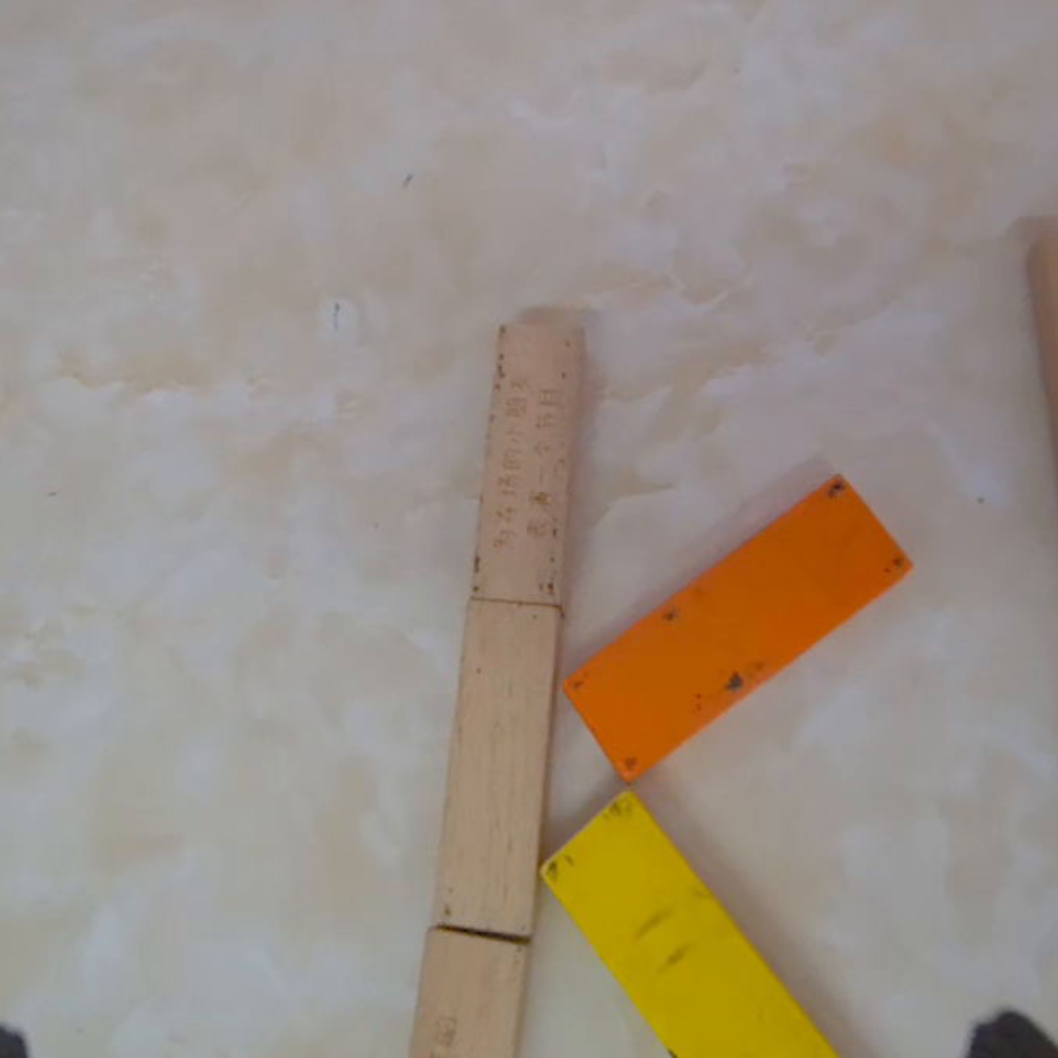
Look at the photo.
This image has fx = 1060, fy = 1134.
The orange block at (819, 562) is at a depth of 0.270 m.
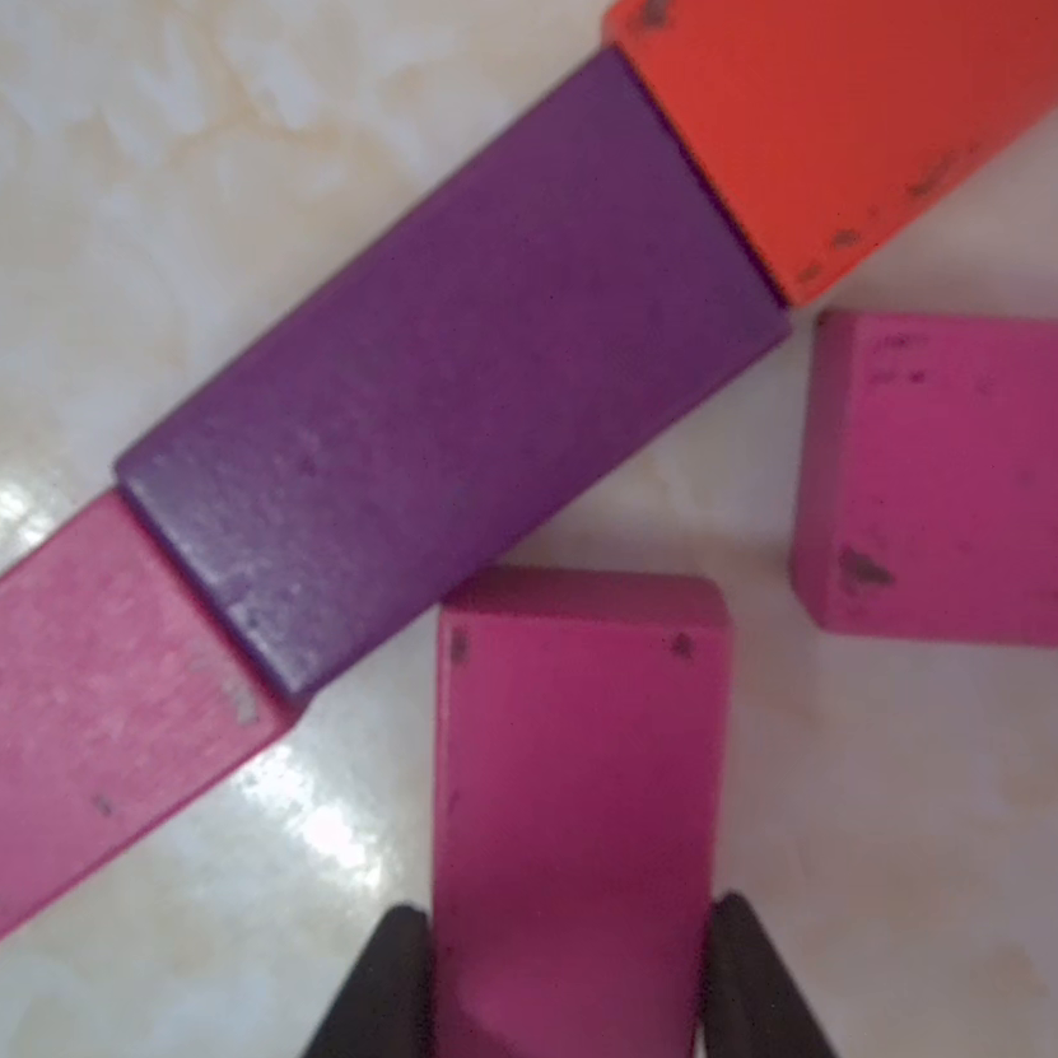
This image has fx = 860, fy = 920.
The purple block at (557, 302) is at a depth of 0.078 m.
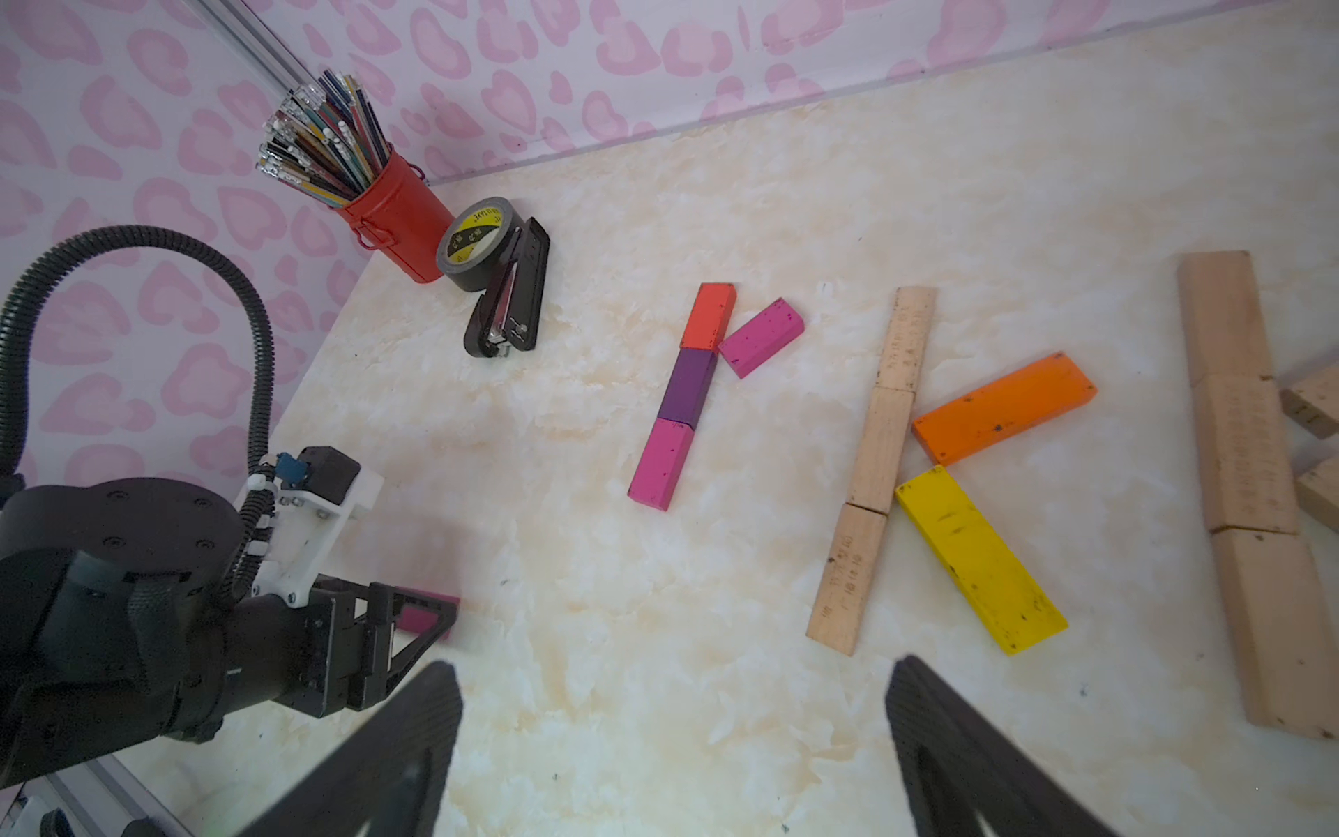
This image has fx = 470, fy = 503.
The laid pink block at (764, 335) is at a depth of 0.355 m.
